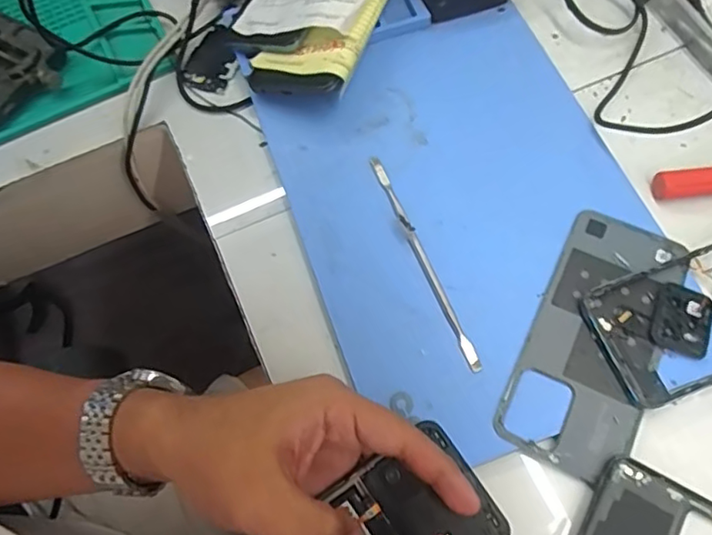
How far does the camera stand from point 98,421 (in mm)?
309

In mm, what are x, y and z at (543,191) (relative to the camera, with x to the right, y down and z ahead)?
(126, -51, 397)

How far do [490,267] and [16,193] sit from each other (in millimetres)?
346

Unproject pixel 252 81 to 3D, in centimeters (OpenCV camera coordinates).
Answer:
(-7.4, -13.4, 42.4)

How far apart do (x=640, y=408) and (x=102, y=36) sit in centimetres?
46.8

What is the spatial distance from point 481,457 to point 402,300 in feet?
0.334

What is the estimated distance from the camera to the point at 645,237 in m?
0.380

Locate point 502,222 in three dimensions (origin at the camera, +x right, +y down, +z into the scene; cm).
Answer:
(9.6, -3.0, 38.8)

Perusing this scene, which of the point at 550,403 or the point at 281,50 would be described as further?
the point at 281,50

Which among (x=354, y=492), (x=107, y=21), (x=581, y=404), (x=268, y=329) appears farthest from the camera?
(x=107, y=21)

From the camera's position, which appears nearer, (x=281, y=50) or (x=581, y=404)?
(x=581, y=404)

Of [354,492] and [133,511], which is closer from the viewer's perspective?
[354,492]

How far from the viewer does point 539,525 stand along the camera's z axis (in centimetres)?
31.8

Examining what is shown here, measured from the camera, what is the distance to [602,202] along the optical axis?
1.287ft

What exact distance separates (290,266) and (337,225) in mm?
41

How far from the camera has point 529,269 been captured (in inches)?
14.67

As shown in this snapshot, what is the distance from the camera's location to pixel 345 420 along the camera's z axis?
11.17 inches

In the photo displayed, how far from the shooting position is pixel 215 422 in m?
0.286

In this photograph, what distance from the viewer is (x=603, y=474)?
0.322 m

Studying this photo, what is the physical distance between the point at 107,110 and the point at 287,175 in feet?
0.500

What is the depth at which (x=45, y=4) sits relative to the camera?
0.506 metres

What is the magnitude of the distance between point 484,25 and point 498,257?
0.658ft

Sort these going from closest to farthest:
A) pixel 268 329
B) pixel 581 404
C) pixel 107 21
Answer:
pixel 581 404, pixel 268 329, pixel 107 21
